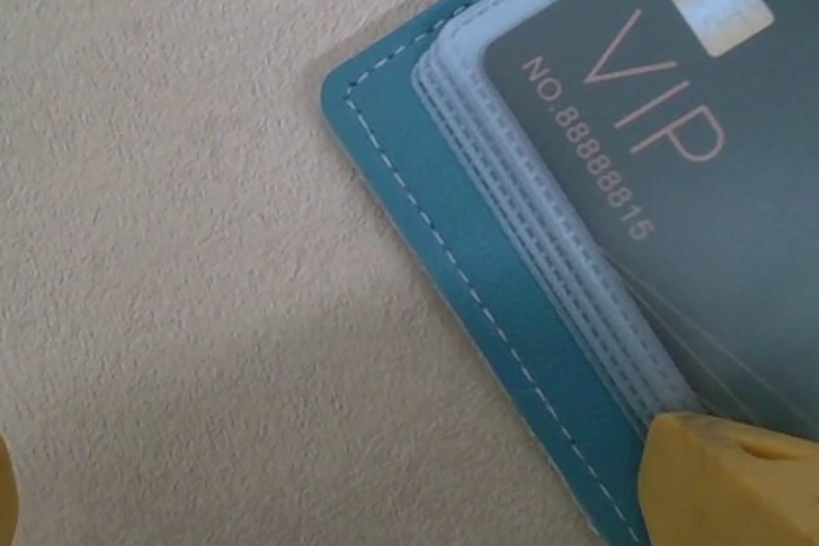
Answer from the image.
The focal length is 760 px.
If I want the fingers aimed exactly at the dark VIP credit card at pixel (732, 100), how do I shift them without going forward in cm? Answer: 4.9 centimetres right, 4.1 centimetres up
